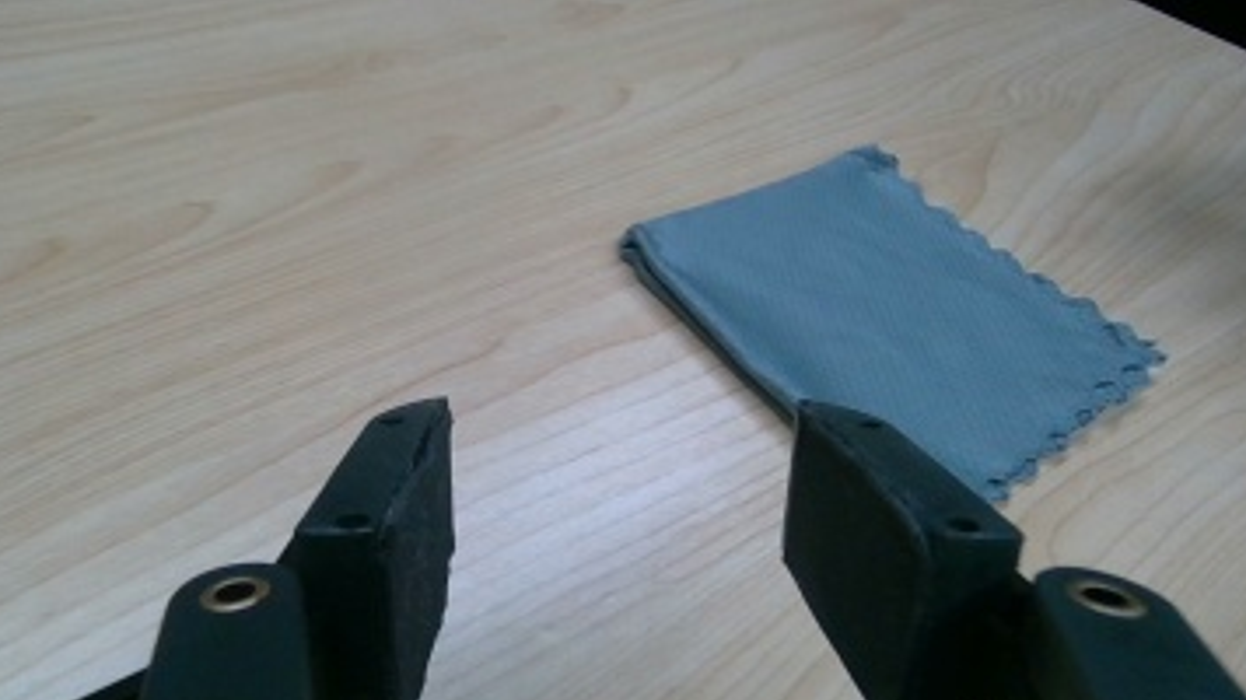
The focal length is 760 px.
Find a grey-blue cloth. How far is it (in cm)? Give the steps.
Position in the image: (855, 302)
Opposite edges: (721, 199), (1064, 447)
Span in pixels = √((1064 - 721)² + (447 - 199)²) = 423 px
Physical span ≈ 12.6 cm
Depth = focal length · physical span / span in pixels = 760 · 12.6 / 423 = 22.6 cm
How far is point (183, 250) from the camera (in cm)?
22.0
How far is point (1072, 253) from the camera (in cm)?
26.6
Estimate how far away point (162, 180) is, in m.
0.239
